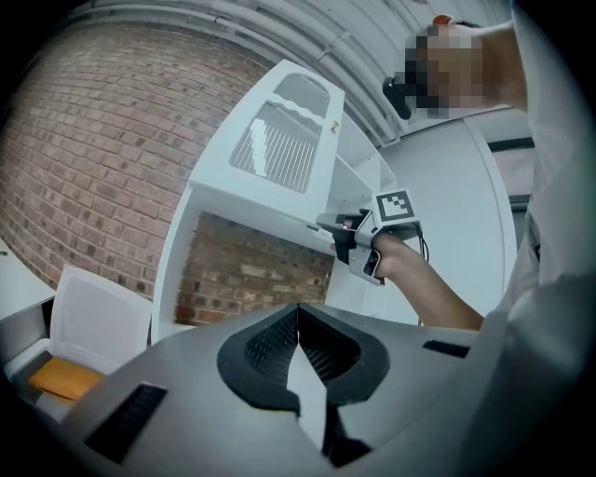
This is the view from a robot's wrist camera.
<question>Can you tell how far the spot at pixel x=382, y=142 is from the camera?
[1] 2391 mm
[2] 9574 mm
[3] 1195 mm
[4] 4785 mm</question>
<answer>3</answer>
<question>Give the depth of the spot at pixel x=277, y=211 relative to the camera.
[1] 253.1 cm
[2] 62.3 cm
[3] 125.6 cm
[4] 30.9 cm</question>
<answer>4</answer>
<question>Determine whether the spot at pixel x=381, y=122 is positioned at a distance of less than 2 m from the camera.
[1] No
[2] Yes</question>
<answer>2</answer>
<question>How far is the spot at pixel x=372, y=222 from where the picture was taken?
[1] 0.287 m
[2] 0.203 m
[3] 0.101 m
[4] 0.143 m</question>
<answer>2</answer>
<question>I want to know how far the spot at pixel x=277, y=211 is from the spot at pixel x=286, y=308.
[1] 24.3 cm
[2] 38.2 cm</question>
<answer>1</answer>
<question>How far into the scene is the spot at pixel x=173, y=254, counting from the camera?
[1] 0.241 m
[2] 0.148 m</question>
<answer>1</answer>
